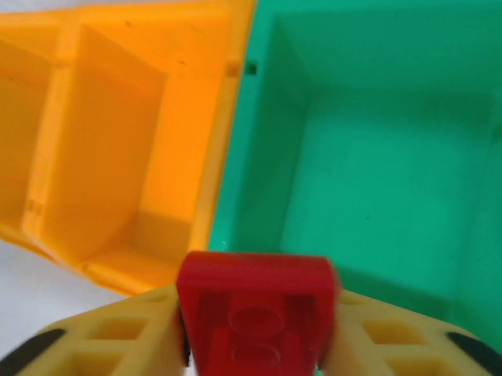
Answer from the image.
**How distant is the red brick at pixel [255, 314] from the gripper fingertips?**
approx. 2 cm

